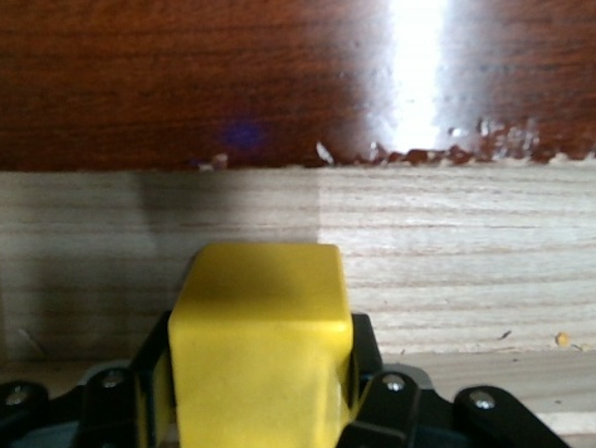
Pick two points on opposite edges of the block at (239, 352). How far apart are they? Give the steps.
Physical span ≈ 5.0 cm
Endpoints: (171, 352), (350, 352)
Apparent span = 350 − 171 = 179 px
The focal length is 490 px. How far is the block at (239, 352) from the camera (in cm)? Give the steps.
Distance from the camera = focal length × physical span / apparent span = 490 × 5.0 / 179 = 13.7 cm
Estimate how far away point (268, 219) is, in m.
0.191
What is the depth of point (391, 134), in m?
0.100
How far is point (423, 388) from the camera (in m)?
0.120
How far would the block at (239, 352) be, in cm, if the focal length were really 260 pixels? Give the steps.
Distance from the camera = focal length × physical span / apparent span = 260 × 5.0 / 179 = 7.3 cm
